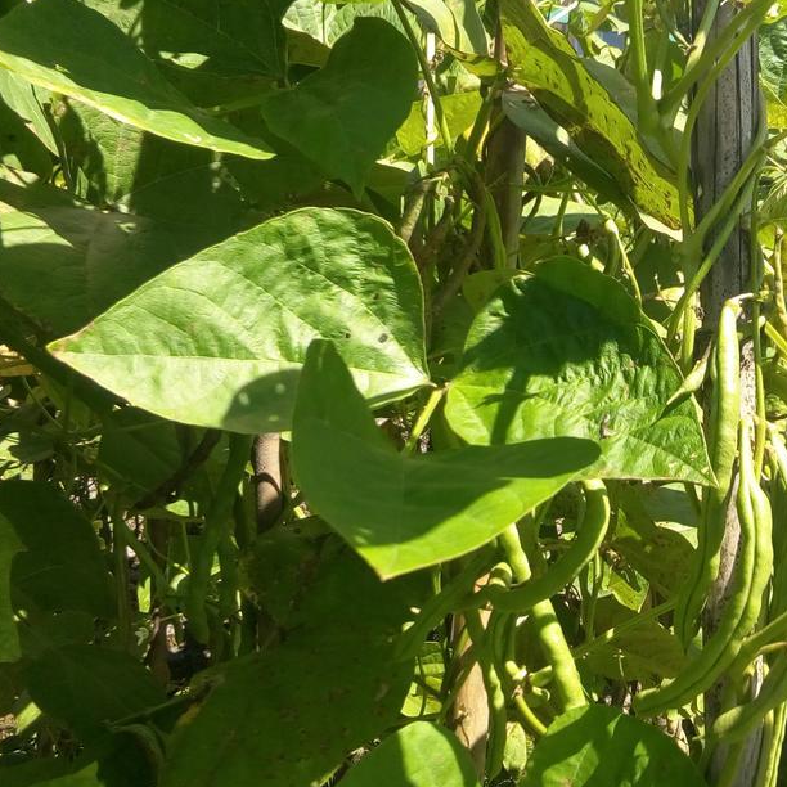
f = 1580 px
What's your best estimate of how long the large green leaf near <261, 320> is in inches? 3.9
